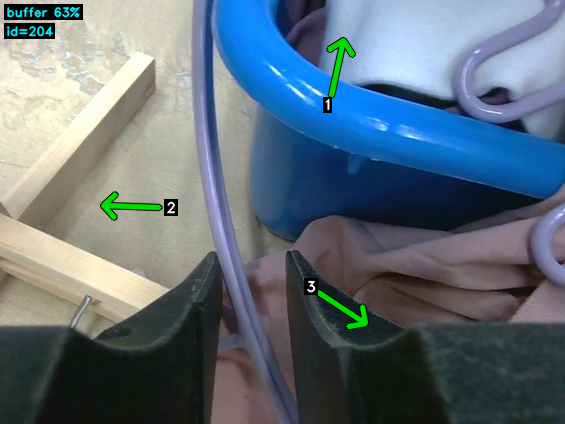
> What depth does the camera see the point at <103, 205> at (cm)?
19.6 centimeters
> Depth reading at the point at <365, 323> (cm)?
7.9 centimeters
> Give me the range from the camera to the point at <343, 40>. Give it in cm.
11.4 centimeters
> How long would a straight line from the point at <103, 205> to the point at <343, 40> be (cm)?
14.7 centimeters
